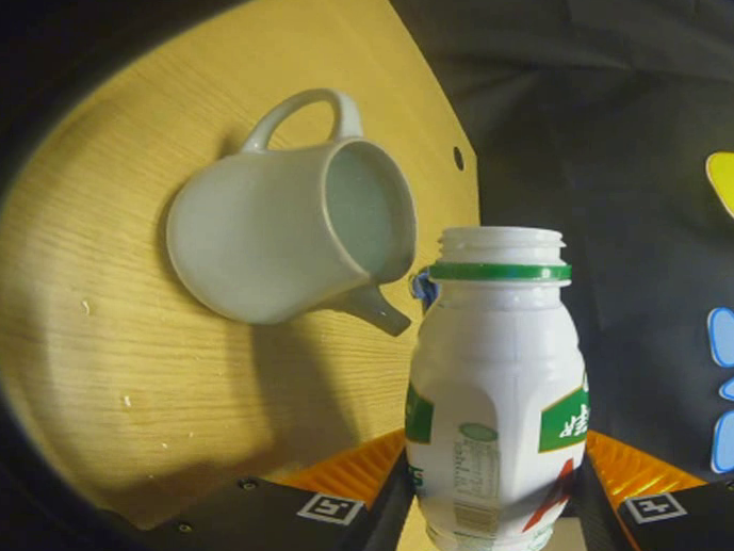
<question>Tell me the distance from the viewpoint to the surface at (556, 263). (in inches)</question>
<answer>3.1 inches</answer>
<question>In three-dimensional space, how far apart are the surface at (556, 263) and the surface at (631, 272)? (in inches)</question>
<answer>17.2 inches</answer>
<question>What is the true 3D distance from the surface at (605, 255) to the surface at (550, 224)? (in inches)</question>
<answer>4.2 inches</answer>
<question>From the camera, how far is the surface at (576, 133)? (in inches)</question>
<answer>15.5 inches</answer>
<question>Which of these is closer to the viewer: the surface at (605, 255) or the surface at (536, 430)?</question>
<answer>the surface at (536, 430)</answer>
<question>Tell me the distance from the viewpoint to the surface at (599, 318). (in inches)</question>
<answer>14.9 inches</answer>
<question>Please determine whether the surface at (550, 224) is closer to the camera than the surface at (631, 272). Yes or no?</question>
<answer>no</answer>
